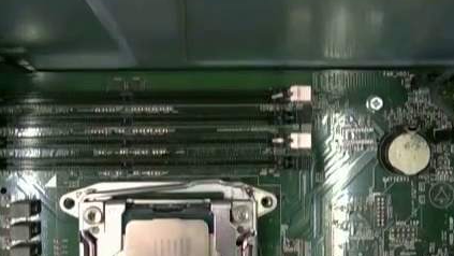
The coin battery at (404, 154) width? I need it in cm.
about 2.3 cm
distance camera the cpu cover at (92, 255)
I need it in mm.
about 199 mm
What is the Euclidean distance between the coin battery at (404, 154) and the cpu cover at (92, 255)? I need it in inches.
about 6.0 in
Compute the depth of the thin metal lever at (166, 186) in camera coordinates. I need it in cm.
about 20.0 cm
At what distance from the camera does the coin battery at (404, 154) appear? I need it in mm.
about 197 mm
